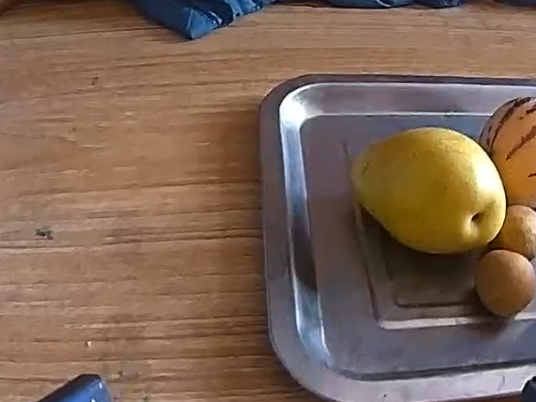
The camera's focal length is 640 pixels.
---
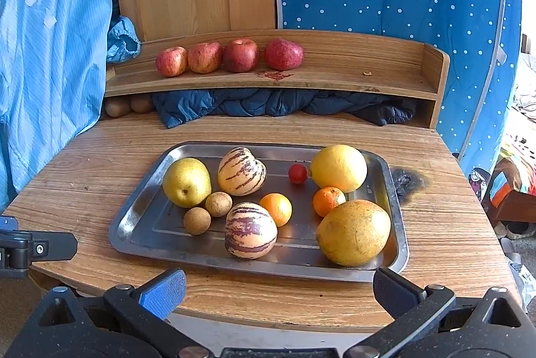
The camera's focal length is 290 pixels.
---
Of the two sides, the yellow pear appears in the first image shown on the right.
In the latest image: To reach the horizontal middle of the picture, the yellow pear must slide right.
